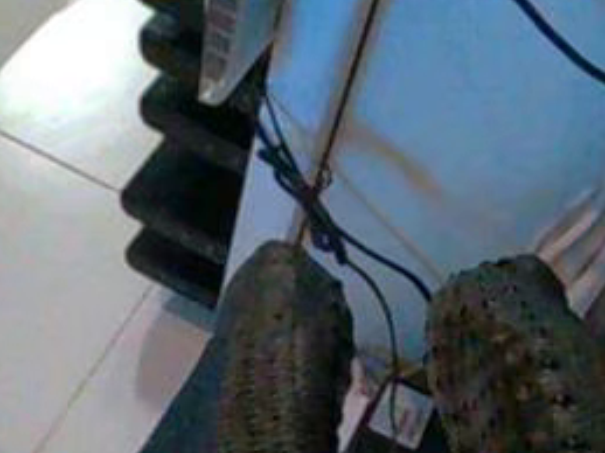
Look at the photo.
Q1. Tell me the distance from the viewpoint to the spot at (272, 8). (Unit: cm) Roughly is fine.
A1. 43

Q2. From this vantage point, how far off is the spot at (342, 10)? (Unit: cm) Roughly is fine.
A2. 43

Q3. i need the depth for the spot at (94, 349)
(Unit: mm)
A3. 850

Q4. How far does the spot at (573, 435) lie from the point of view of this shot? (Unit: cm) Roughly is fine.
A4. 7

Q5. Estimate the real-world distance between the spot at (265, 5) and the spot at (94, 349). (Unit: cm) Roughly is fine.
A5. 51

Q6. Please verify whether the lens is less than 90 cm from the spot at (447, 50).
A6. Yes.

